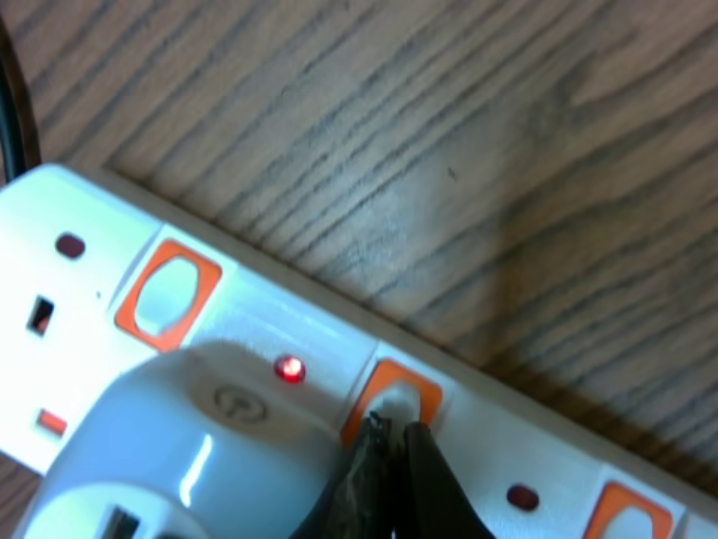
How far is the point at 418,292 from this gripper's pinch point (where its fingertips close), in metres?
0.04

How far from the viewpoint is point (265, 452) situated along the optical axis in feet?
0.27

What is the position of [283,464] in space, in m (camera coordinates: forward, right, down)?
(0.081, -0.012, 0.032)

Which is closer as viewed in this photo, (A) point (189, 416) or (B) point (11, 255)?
(A) point (189, 416)

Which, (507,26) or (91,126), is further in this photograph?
(91,126)

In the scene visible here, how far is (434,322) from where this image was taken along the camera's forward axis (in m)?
0.12

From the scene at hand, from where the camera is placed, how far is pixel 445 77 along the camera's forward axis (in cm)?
11.4

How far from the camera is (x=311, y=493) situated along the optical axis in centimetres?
8.2

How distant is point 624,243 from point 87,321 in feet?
0.40

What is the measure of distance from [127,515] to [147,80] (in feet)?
0.34

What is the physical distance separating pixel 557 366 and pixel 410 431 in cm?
5.2

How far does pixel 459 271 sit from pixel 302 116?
0.180 ft

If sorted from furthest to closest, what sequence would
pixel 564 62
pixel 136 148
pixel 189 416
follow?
1. pixel 136 148
2. pixel 564 62
3. pixel 189 416

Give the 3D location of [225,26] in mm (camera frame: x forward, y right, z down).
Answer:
(123, -33, -61)

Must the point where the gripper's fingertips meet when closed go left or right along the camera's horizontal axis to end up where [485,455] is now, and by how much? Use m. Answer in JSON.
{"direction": "right", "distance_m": 0.018}

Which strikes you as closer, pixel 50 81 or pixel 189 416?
pixel 189 416

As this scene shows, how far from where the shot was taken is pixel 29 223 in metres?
0.11

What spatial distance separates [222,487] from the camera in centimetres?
7.7

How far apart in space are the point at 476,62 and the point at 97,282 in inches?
3.88

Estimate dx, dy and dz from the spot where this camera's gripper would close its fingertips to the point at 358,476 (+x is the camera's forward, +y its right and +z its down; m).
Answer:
(-0.026, -0.008, -0.005)

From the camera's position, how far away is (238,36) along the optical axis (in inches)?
4.84

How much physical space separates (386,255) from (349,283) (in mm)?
12

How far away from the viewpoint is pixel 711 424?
111 millimetres

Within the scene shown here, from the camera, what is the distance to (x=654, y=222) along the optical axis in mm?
108

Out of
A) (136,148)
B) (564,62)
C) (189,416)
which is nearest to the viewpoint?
(189,416)

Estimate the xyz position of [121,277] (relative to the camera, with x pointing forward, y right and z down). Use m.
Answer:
(0.109, -0.051, 0.002)

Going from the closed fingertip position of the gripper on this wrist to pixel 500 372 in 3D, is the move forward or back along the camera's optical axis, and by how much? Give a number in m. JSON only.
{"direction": "forward", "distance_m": 0.025}
